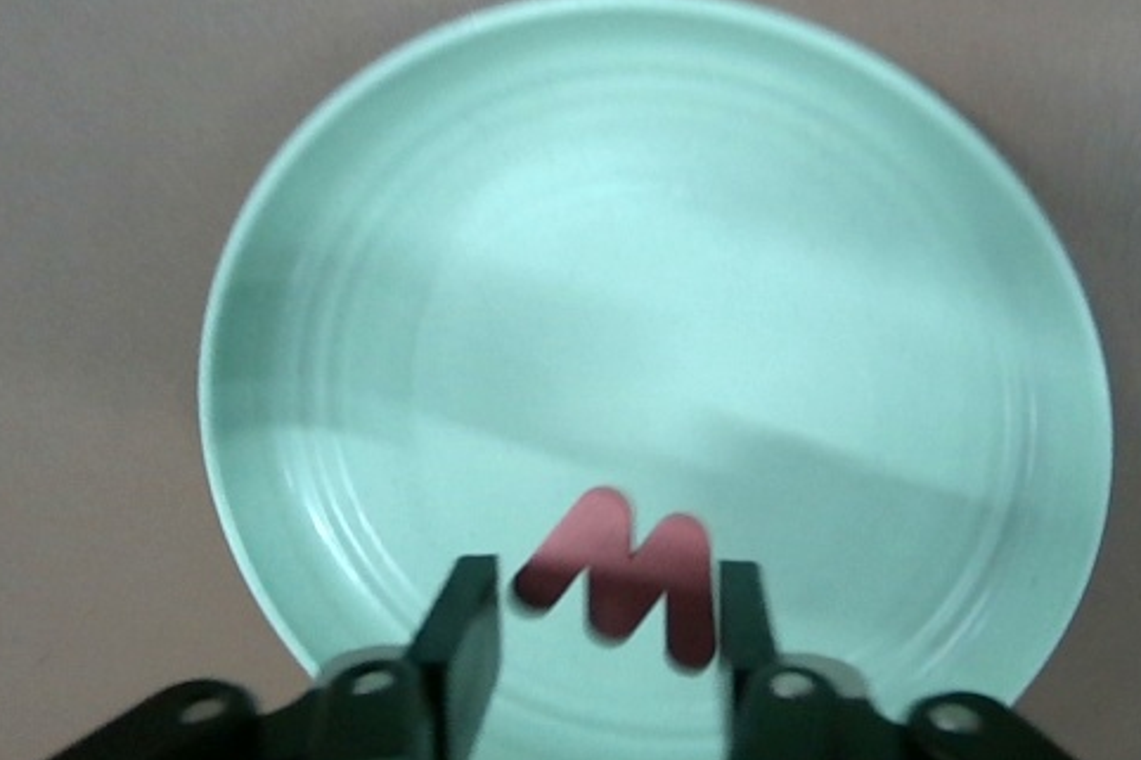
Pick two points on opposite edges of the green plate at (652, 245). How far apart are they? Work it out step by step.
Physical span ~ 19.1 cm
Opposite edges: (208, 308), (1105, 377)
Apparent span = sqrt((1105 - 208)**2 + (377 - 308)**2) = 900 px
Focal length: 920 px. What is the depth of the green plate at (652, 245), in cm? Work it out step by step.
Distance = focal length * physical span / apparent span = 920 * 19.1 / 900 = 19.5 cm
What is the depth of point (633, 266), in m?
0.213
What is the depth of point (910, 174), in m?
0.192
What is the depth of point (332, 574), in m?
0.232
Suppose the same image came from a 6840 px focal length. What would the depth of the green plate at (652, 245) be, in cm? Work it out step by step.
Distance = focal length * physical span / apparent span = 6840 * 19.1 / 900 = 145.2 cm
